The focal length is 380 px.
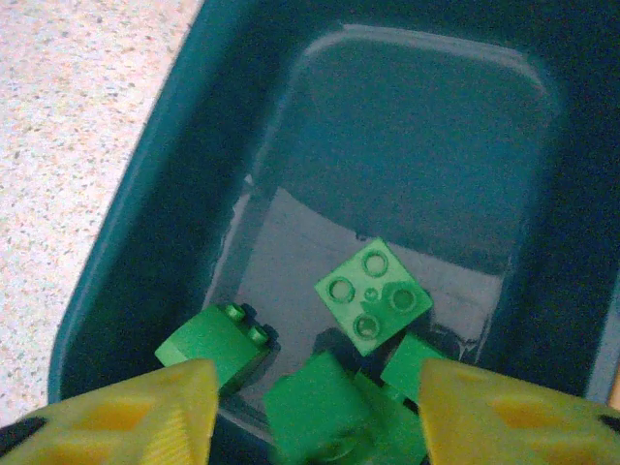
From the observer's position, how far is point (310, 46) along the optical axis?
20.0 cm

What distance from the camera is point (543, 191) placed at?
16.2cm

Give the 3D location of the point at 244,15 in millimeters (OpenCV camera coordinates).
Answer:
(-29, -96, 163)

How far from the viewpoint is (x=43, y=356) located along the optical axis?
211 millimetres

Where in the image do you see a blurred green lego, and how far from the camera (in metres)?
[315,402], 0.126 metres

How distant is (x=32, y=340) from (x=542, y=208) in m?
0.274

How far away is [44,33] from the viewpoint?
26.3cm

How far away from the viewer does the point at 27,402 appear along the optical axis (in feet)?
0.682

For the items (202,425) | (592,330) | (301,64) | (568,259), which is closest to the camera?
(202,425)

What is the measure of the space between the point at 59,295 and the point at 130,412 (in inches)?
7.21

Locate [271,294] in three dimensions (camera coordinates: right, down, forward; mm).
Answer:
(-20, 29, 188)

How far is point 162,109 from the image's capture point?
14.5cm

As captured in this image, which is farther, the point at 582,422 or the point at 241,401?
the point at 241,401

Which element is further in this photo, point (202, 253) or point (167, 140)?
point (202, 253)

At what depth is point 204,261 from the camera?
0.190 metres

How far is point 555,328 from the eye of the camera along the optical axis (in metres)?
0.122

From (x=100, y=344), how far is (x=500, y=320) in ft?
0.531

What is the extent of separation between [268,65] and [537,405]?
0.177 metres
